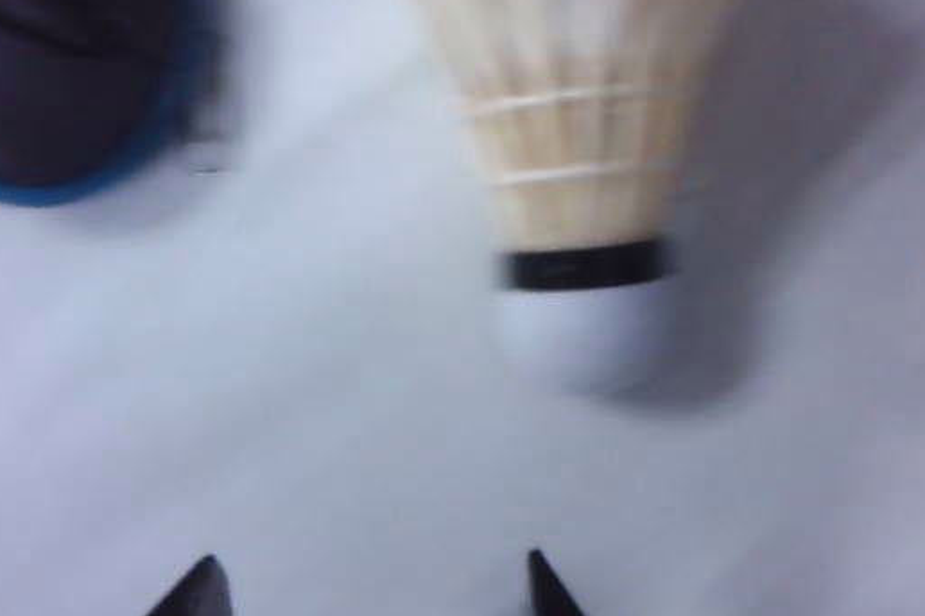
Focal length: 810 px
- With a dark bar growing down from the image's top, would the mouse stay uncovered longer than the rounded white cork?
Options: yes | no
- no
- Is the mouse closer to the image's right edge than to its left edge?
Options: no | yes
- no
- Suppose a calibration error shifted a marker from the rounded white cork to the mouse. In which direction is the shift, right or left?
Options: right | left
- left
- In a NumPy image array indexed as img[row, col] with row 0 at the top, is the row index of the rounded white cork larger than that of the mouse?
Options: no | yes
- yes
